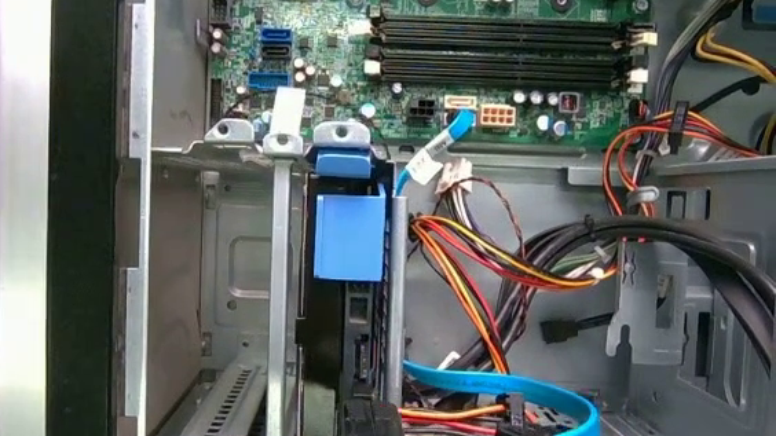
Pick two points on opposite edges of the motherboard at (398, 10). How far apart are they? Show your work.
True size ≈ 24.7 cm
Edge pixels: (211, 9), (650, 13)
Size in pixels = √((650 − 211)² + (13 − 9)²) = 439 px
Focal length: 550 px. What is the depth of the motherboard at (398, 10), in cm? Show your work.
Depth = focal length × true size ÷ size in pixels = 550 × 24.7 ÷ 439 = 30.9 cm
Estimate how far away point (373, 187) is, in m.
0.177
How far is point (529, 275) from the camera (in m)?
0.252
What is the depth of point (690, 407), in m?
0.261
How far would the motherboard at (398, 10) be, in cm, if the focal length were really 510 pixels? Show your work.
Depth = focal length × true size ÷ size in pixels = 510 × 24.7 ÷ 439 = 28.7 cm
